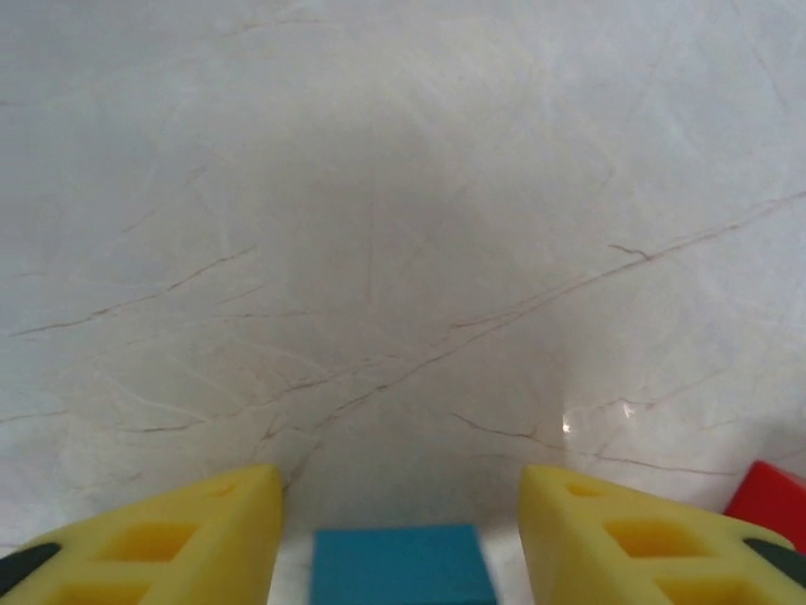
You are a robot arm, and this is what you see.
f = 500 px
Query: how much do i slide the jaws over and up or down so they're lined up on the small blue brick
Measure in m.
Result: Right: 0.001m; down: 0.005m
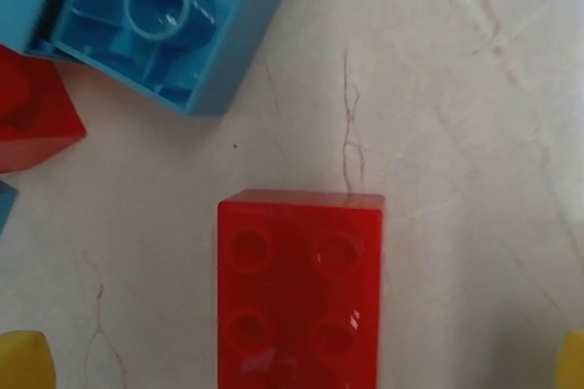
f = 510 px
Query: how much do i slide the jaws over and up or down so they're lined up on the red lego
Measure in m.
Result: Left: 0.001m; up: 0.003m
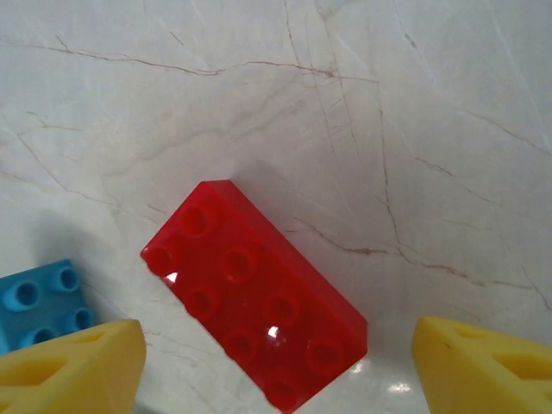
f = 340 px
Query: how much do i slide the jaws over and up or down so they're lined up on the red brick
Measure in m.
Result: Left: 0.006m; up: 0.010m
